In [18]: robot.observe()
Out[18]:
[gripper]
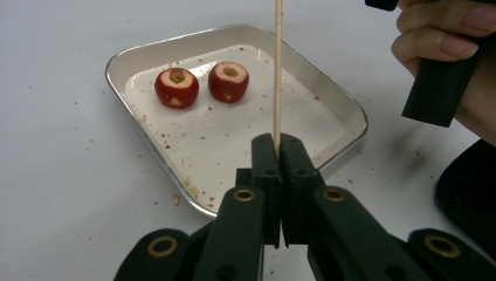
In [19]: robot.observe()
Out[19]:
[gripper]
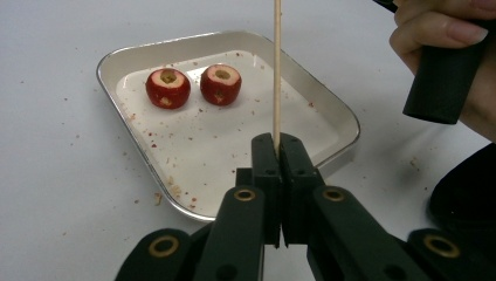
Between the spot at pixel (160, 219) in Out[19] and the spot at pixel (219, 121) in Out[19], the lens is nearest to the spot at pixel (160, 219) in Out[19].
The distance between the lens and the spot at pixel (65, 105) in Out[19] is sixteen centimetres.
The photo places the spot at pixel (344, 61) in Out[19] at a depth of twenty-nine centimetres.
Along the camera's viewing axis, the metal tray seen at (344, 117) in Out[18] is twenty centimetres out.
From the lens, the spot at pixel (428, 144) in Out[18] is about twenty-two centimetres away.
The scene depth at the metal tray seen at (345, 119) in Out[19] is twenty centimetres.
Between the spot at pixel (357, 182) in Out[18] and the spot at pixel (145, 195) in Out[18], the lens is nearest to the spot at pixel (145, 195) in Out[18].
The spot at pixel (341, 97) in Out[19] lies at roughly twenty-four centimetres from the camera.
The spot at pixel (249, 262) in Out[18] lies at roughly five centimetres from the camera.
